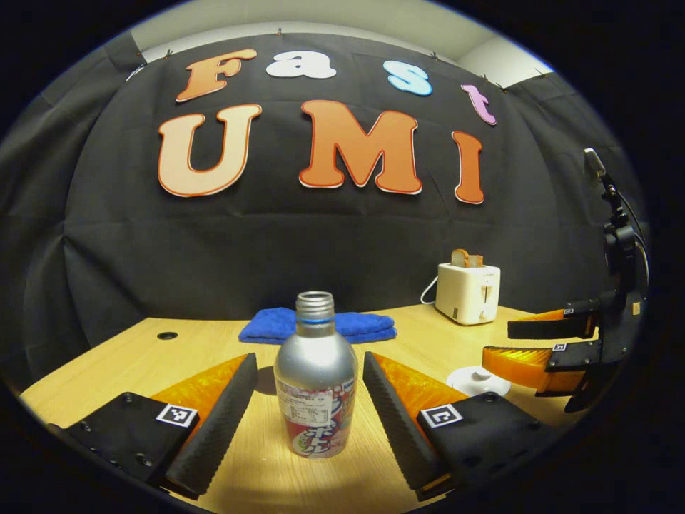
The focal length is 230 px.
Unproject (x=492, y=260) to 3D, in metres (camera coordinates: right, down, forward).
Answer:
(0.504, 0.012, 0.640)

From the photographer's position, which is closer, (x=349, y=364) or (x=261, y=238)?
(x=349, y=364)

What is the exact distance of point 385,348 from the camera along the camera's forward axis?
1.308 feet

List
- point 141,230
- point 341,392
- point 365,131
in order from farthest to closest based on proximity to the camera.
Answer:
1. point 365,131
2. point 141,230
3. point 341,392

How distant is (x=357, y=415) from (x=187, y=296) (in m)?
0.507

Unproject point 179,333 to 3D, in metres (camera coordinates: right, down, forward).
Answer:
(-0.371, 0.204, 0.403)

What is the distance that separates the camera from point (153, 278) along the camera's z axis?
1.436 ft

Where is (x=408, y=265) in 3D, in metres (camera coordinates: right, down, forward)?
(0.196, 0.029, 0.653)

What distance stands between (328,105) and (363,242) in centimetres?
43.8

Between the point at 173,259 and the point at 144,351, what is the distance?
271 mm

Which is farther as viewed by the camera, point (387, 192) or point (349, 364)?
point (387, 192)

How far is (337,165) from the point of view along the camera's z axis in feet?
1.692

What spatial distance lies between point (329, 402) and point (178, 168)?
61.5 cm

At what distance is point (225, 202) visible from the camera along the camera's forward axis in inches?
18.28

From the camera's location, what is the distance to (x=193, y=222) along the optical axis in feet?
1.480

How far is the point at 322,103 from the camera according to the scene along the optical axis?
19.09 inches

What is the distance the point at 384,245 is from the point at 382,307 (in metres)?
0.206

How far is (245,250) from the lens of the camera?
1.637 feet

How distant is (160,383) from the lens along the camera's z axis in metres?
0.205

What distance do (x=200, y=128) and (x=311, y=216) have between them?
414mm

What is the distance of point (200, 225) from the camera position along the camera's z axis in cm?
45.7

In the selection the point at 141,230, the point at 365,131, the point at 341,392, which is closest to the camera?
the point at 341,392

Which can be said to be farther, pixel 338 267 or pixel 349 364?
pixel 338 267
